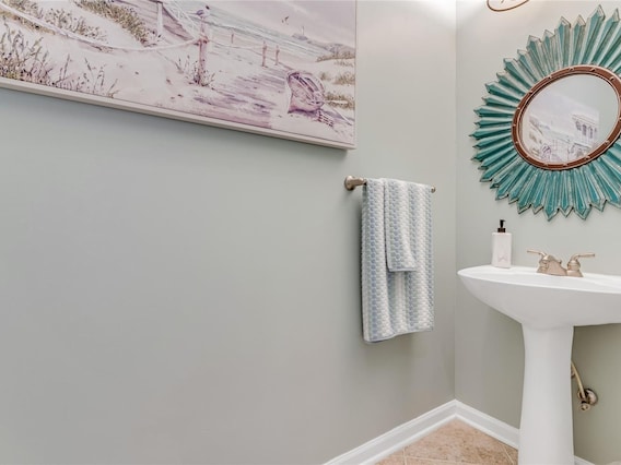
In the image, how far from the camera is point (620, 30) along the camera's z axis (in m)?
1.07

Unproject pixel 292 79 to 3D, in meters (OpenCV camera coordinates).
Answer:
(-0.06, -0.51, 1.08)

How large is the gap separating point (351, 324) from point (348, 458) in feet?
1.71

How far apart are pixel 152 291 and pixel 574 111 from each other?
63.3 inches

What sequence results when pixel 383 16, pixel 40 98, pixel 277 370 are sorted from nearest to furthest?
pixel 40 98 → pixel 277 370 → pixel 383 16

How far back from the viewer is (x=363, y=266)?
1218 millimetres

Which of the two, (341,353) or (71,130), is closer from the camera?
(71,130)

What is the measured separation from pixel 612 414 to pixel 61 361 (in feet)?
5.74

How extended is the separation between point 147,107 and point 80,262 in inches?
17.0

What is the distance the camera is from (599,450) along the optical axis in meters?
1.15

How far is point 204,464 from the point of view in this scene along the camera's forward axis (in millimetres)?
979

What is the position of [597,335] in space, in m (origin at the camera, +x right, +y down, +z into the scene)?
(1.07, 0.38, 1.15)

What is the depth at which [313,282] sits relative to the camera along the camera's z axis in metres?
1.17

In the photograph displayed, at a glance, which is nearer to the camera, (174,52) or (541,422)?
(174,52)

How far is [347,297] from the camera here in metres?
1.25

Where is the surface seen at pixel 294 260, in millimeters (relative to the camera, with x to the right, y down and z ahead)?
(-53, 98, 1135)

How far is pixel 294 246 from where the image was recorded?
114 cm

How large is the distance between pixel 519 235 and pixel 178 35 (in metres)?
1.45

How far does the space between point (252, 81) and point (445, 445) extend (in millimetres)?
1654

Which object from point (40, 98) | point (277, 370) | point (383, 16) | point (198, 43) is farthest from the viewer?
point (383, 16)

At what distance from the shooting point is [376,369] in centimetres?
133

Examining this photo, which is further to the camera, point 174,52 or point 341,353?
point 341,353

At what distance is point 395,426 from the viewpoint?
139 cm
